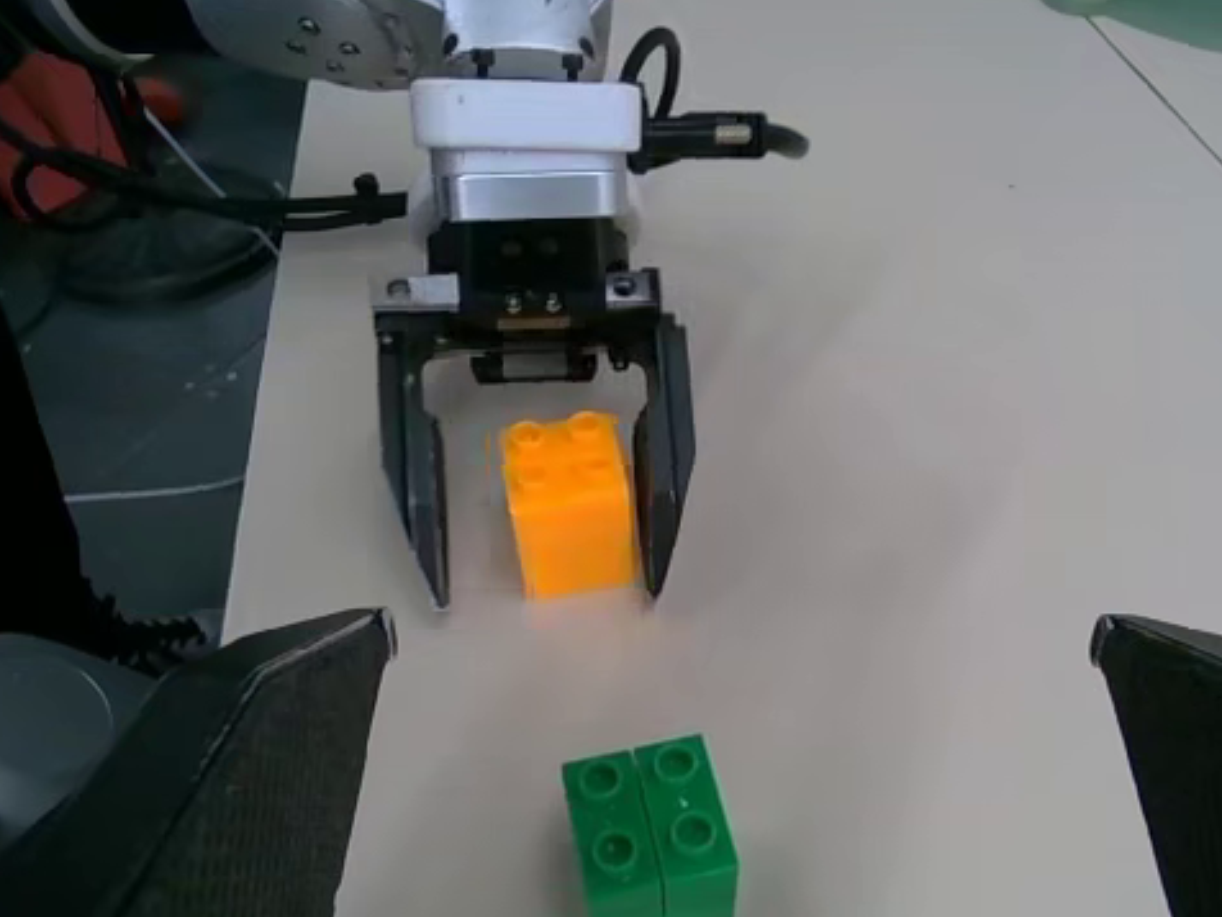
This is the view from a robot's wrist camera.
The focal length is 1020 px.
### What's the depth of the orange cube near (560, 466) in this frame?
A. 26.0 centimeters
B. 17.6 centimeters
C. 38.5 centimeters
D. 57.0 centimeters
A

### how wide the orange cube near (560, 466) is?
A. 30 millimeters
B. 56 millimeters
A

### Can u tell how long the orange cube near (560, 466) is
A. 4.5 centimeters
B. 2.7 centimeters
A

